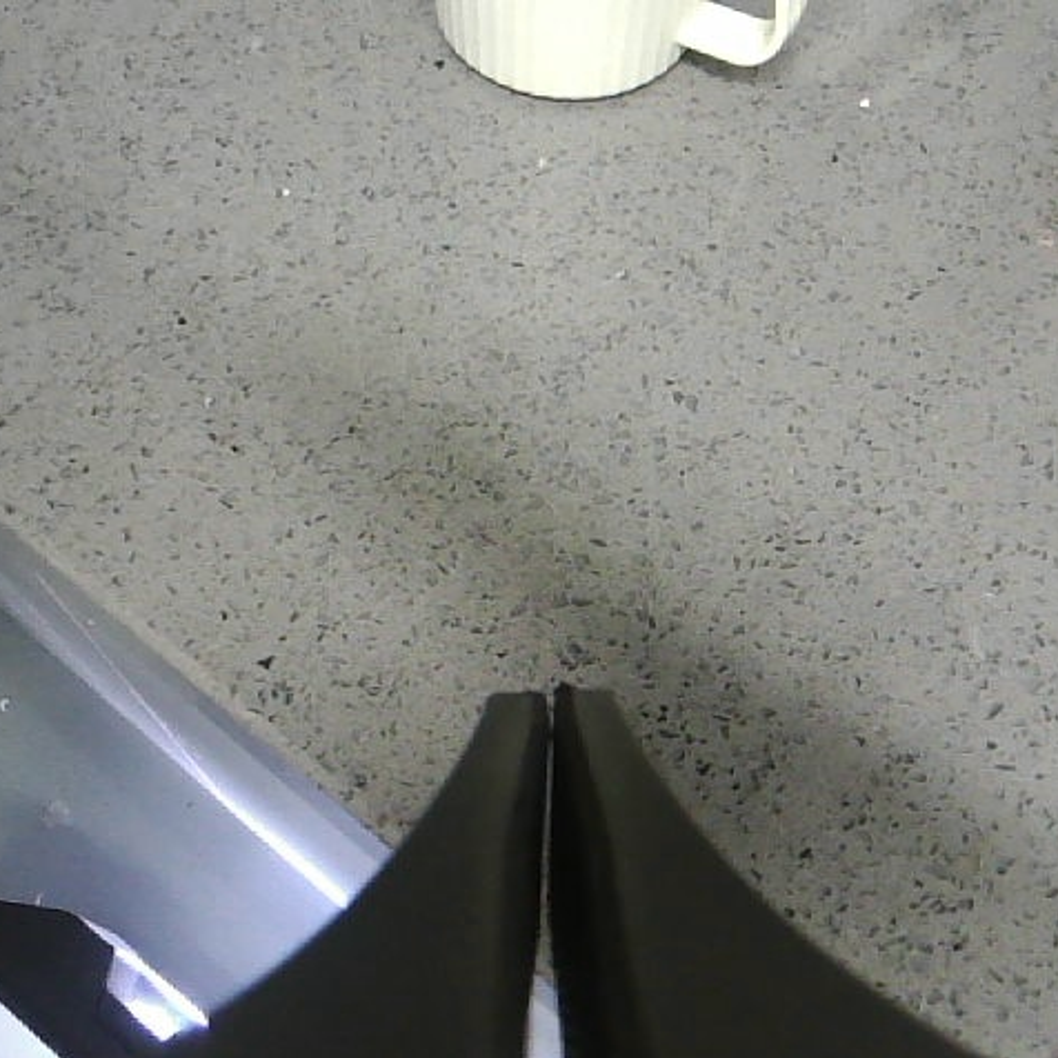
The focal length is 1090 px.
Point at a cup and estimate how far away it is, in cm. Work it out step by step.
Position in the image: (565, 50)
Edge pixels: (454, 50), (779, 50)
Span in pixels = 779 − 454 = 325 px
True span ≈ 8.8 cm
Depth = focal length × true span / span in pixels = 1090 × 8.8 / 325 = 29.5 cm
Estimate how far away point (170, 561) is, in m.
0.236
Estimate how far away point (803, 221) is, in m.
0.288
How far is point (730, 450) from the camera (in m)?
0.254
